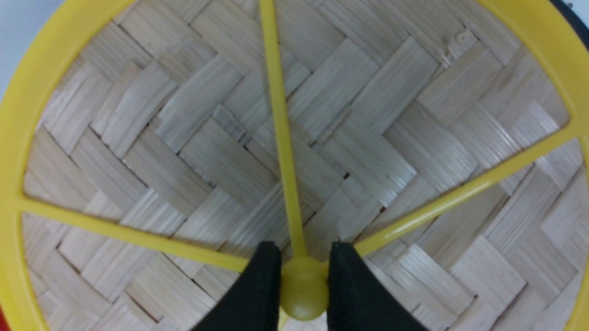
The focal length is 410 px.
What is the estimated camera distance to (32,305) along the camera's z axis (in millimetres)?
121

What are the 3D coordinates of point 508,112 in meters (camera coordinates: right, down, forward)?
(0.062, -0.017, 0.122)

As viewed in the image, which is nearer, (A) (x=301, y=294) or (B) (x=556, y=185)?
(A) (x=301, y=294)

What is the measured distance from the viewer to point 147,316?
0.129m

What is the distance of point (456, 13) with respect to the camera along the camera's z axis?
0.377 ft

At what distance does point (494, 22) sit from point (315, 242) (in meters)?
0.081

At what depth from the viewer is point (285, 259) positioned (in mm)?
121

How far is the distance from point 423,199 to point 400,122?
0.024m

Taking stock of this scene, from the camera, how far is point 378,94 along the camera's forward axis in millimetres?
118

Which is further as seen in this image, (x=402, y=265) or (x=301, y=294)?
(x=402, y=265)

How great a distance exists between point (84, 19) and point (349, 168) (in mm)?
81

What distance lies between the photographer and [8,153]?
11.1 centimetres

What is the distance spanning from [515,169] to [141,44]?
4.44 inches

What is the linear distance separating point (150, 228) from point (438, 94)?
0.298ft

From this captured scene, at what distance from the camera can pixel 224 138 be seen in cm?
11.5

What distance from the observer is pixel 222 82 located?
0.116 m

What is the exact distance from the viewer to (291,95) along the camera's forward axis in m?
0.116

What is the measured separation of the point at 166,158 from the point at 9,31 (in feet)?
0.513

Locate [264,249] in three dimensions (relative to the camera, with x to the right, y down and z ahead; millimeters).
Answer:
(-9, 21, 111)

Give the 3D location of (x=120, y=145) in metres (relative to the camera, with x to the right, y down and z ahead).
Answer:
(-0.047, -0.007, 0.112)
